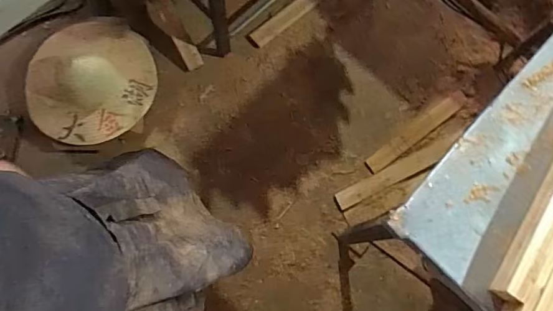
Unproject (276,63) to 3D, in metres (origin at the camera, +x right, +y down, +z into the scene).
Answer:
(0.001, -0.337, 1.596)

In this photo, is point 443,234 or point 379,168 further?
point 379,168

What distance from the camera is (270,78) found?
5.184ft

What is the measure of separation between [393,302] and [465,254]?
672 mm

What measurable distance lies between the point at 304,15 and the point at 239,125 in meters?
0.480

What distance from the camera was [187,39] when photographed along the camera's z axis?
1.584m

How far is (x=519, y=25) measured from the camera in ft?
5.484

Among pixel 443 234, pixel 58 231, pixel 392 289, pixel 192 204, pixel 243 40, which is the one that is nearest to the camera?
pixel 58 231

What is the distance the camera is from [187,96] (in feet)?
5.077

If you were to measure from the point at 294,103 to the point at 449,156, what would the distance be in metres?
0.788

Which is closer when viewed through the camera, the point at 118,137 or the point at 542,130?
the point at 542,130

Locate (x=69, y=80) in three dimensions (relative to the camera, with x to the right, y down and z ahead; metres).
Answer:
(-0.647, -0.235, 1.361)

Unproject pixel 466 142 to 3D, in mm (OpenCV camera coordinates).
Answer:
(381, -27, 875)

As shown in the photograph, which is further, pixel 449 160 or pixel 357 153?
pixel 357 153

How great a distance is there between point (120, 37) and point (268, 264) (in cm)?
91.7

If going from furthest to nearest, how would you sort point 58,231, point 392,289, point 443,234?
point 392,289 → point 443,234 → point 58,231

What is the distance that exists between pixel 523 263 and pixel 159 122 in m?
1.175

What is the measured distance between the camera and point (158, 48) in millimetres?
1569

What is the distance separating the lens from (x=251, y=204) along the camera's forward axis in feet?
4.847

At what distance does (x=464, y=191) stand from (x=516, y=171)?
0.117m

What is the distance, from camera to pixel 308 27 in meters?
1.609

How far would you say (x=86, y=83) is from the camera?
138.0 centimetres

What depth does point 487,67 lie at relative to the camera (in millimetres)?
1564
